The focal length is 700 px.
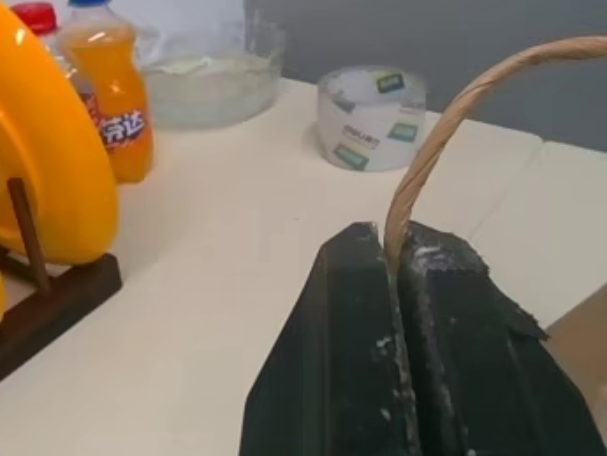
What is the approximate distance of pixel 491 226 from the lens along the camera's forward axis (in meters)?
0.484

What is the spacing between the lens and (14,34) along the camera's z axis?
0.314m

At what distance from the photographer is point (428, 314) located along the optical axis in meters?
0.071

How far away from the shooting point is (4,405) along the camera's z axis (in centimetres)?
35.9

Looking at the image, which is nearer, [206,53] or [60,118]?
[60,118]

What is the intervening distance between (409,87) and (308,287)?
0.508 m

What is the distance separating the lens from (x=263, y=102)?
654 mm

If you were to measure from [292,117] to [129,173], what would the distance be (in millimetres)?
176

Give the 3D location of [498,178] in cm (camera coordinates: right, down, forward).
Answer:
(15.3, -3.9, 53.9)

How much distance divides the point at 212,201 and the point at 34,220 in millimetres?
169

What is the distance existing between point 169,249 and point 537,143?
1.066 feet

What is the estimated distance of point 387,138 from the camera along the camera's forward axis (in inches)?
21.12

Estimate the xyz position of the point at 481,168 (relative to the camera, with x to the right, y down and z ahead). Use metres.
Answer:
(0.143, -0.048, 0.552)

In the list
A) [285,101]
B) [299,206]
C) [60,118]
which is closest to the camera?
[60,118]

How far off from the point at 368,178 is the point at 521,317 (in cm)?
47.4

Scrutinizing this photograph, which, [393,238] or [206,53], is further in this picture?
[206,53]

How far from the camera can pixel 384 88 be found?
1.886 feet

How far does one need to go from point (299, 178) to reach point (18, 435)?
281mm

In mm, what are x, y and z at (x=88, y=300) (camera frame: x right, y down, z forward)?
(-125, 42, 413)

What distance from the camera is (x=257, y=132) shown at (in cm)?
61.8

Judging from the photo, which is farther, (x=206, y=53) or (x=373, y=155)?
(x=206, y=53)

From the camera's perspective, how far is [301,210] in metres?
0.507

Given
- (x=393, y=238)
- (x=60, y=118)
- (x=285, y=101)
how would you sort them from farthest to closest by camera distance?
1. (x=285, y=101)
2. (x=60, y=118)
3. (x=393, y=238)
